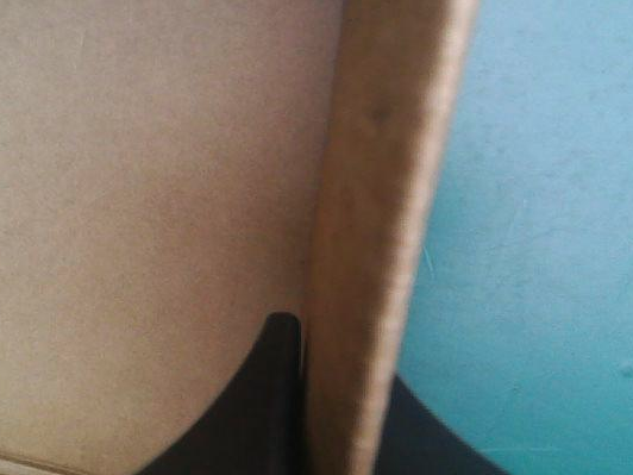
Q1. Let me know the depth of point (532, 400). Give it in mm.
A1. 209 mm

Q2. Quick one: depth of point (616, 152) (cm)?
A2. 18.7 cm

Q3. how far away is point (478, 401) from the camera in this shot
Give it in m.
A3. 0.210 m

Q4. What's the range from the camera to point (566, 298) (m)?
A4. 0.200 m

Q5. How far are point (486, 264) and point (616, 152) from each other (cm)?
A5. 5.3 cm

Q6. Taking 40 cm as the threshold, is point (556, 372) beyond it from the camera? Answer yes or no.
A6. No

